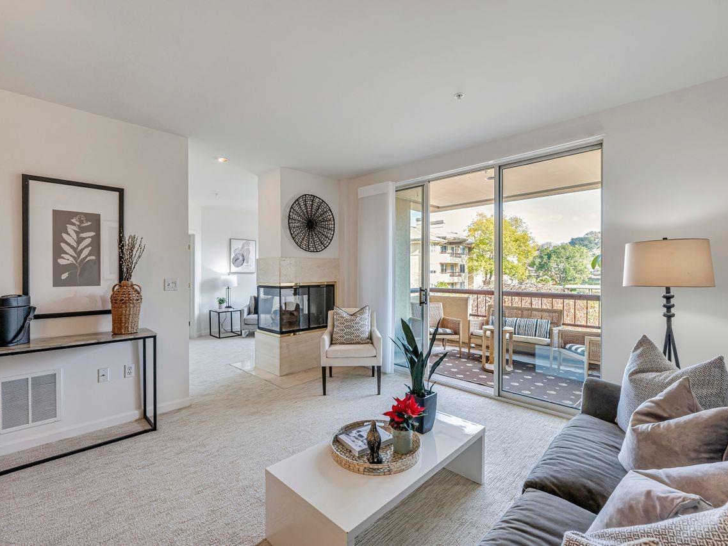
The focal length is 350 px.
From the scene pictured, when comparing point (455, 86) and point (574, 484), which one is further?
point (455, 86)

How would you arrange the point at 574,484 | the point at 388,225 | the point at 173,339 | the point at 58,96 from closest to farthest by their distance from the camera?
the point at 574,484, the point at 58,96, the point at 173,339, the point at 388,225

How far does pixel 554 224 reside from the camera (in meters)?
3.40

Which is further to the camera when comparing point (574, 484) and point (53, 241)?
point (53, 241)

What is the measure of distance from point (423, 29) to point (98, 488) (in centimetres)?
313

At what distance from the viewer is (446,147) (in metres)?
3.60

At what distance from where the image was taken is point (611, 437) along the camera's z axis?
5.46 ft

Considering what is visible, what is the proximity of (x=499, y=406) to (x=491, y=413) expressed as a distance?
206mm

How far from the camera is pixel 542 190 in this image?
3485 millimetres

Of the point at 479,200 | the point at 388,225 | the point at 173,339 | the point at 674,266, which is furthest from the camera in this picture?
the point at 479,200

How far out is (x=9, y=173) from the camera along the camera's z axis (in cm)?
246

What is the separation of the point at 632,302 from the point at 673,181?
2.98 feet

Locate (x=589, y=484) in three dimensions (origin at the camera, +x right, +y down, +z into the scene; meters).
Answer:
(0.85, 0.79, 1.32)

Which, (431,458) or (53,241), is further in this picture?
(53,241)

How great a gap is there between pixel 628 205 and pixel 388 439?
2.49m

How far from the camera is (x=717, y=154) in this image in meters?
2.33

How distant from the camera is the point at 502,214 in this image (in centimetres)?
346

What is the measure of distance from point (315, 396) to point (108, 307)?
1.96 metres

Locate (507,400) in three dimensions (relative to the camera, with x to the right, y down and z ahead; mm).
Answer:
(1390, 1227, 3380)

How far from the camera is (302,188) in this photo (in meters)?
4.48

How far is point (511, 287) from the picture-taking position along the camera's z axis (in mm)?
3669

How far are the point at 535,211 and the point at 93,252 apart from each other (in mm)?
3985

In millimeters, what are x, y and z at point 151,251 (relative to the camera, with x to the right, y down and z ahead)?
(-1871, -190, 3079)
